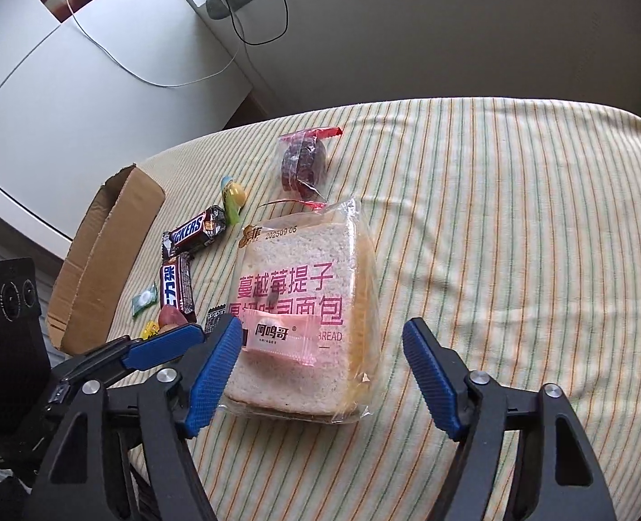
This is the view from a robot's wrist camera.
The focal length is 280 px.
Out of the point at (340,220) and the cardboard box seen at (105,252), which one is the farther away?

That's the cardboard box seen at (105,252).

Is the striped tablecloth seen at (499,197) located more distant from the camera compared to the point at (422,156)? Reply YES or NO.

NO

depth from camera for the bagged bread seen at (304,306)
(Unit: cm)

I'd say 12.6 centimetres.

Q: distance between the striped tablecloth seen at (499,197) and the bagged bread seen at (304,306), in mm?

Somewhere around 135 millimetres.

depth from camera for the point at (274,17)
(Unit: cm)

About 45.2 centimetres.

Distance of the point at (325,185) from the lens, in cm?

Looks like 21.2 centimetres.

